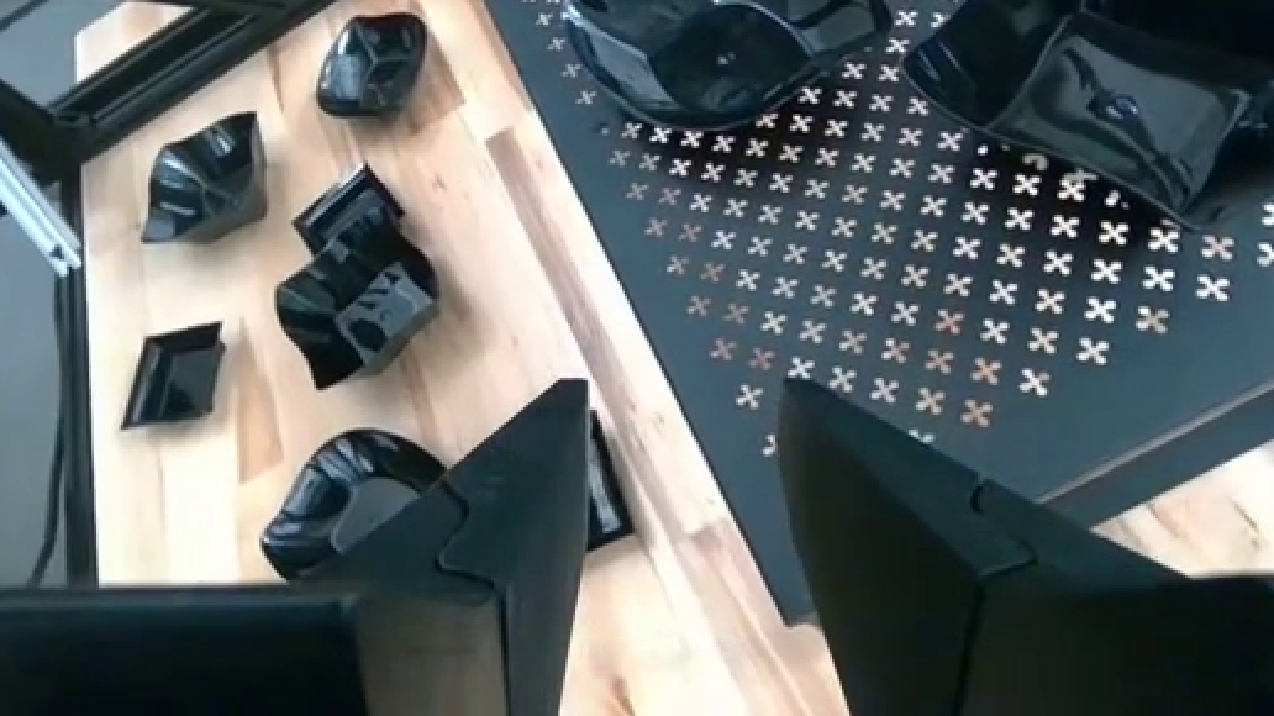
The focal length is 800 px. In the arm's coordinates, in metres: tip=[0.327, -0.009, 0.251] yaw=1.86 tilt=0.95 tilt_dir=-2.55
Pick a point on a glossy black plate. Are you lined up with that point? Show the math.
Glossy black plate: at (1154, 48)
Spot straight below the gripper: (832, 552)
Offset right in the picture: about 0.107 m
Offset up in the picture: about 0.127 m
Picture right, in the arm's axes = (cos(yaw), sin(yaw)) = (cos(1.86), sin(1.86)) = (-0.285, 0.958)
Picture up, in the arm's axes = (-sin(yaw), cos(yaw)) = (-0.958, -0.285)
Move = offset right * picture right + offset up * picture up = 0.107 * (-0.285, 0.958) + 0.127 * (-0.958, -0.285) = (-0.152, 0.066) m
Target = tip + move = (0.327, -0.009) + (-0.152, 0.066) = (0.175, 0.057) m
Distance to move = sqrt((-0.152)^2 + 0.066^2) = 0.166 m
Lined up (within 0.02 m)? 0.166 >= 0.02, so no
